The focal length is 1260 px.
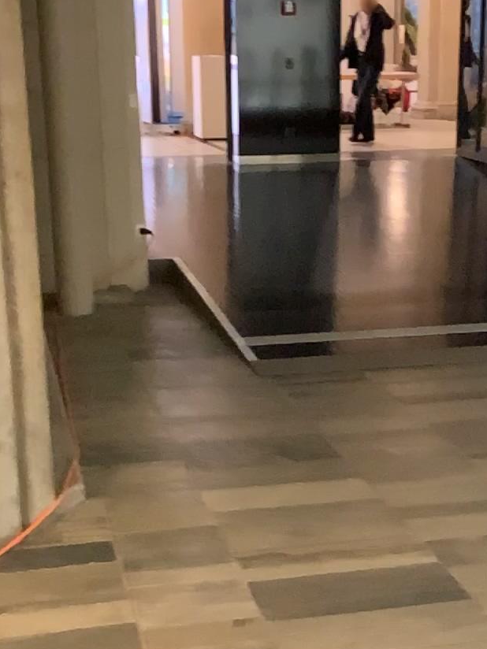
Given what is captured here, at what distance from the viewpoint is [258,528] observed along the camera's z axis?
4003 mm

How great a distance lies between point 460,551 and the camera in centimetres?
378

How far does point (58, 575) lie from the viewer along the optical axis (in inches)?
144

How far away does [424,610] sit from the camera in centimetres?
338
